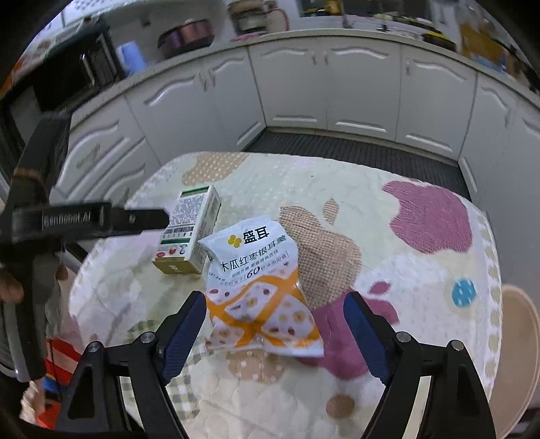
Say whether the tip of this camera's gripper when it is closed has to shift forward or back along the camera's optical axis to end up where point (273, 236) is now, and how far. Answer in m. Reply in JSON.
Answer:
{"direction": "forward", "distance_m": 0.058}

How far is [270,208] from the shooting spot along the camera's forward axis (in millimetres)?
234

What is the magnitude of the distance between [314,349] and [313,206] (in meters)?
0.151

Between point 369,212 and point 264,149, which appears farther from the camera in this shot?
point 264,149

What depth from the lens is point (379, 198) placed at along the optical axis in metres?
0.215

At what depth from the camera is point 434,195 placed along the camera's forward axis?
0.201m

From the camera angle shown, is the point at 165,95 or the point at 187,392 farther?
the point at 165,95

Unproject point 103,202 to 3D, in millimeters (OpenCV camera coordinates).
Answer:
(-100, -23, 93)

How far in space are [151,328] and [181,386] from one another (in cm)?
7.0

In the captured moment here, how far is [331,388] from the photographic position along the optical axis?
0.119 m

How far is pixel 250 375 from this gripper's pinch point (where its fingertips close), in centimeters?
7.0

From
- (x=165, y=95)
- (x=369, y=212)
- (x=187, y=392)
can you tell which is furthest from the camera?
(x=165, y=95)

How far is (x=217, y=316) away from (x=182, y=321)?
0.053 metres

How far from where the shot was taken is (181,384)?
135 mm

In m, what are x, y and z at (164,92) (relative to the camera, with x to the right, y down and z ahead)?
(-0.435, -0.600, 0.606)

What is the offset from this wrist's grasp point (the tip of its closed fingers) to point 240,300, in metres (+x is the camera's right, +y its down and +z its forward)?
(-0.022, 0.005, 0.010)

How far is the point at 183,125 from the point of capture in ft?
2.507

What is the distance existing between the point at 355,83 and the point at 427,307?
1.230 metres

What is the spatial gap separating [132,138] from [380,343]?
33.69 inches

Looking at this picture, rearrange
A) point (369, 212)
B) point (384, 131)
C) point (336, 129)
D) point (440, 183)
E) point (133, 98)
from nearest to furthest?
point (369, 212) → point (133, 98) → point (440, 183) → point (384, 131) → point (336, 129)

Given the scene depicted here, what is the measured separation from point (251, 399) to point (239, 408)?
0.013 m

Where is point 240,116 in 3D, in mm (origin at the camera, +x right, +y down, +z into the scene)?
(-188, -747, 1094)

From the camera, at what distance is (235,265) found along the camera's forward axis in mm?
181

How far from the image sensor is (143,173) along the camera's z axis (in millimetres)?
673

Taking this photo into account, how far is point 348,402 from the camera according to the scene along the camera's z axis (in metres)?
0.109

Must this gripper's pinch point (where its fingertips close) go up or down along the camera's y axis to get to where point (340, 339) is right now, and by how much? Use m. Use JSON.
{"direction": "down", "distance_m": 0.039}

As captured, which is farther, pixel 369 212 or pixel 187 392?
pixel 369 212
